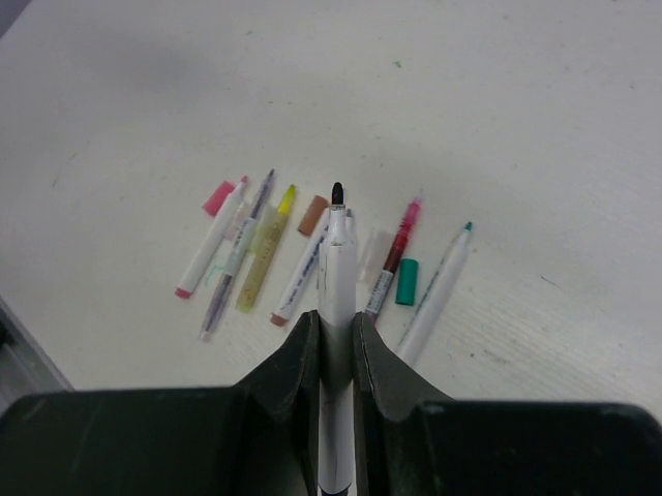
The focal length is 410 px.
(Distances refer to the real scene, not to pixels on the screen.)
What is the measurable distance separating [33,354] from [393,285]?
321 millimetres

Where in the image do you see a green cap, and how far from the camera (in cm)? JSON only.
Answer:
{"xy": [407, 281], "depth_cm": 27.2}

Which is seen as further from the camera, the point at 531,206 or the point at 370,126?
the point at 370,126

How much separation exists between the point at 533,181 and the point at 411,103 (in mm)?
110

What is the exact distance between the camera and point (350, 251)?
0.14m

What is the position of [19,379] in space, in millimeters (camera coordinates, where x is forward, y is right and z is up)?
(346, -276, -108)

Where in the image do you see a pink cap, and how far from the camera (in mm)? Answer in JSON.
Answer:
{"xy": [219, 198], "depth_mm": 340}

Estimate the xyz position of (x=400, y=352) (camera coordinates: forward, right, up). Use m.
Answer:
(0.265, 0.040, -0.064)

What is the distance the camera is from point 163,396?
0.112 feet

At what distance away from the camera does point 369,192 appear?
0.30m

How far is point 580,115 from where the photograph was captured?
0.28 meters

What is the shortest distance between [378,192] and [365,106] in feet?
0.26

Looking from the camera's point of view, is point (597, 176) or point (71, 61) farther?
point (71, 61)

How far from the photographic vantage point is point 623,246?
246 millimetres

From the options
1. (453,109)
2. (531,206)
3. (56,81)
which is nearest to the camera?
(531,206)

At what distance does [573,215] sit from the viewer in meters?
0.26

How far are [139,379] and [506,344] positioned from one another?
27.2 cm

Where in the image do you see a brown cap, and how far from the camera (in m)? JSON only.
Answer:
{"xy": [311, 214], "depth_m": 0.307}

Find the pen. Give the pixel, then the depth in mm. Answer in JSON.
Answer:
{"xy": [333, 257], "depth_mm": 135}

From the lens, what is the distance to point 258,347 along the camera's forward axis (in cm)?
29.6

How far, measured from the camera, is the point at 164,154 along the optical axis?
1.239ft
